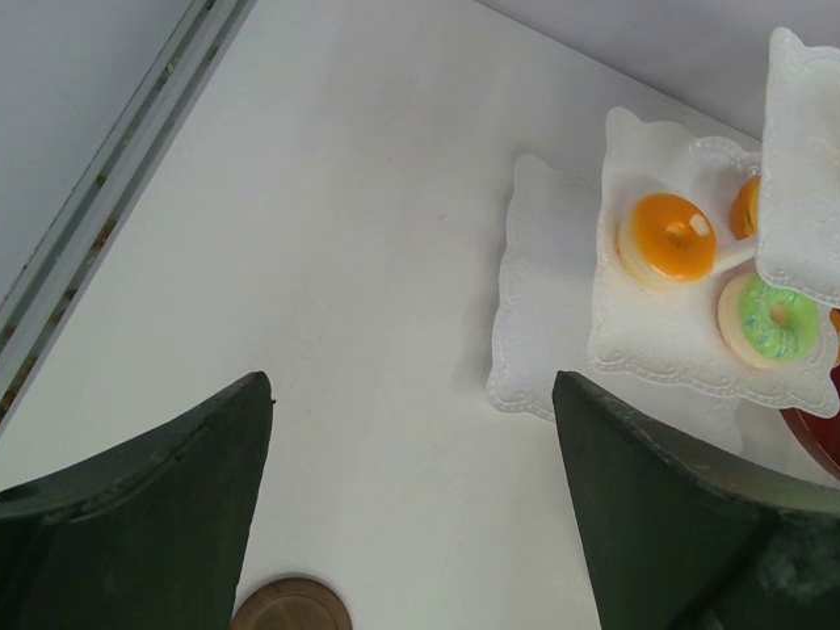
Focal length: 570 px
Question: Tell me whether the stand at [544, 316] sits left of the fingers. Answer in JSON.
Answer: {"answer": false}

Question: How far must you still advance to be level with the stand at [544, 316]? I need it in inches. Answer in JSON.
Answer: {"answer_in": 9.5}

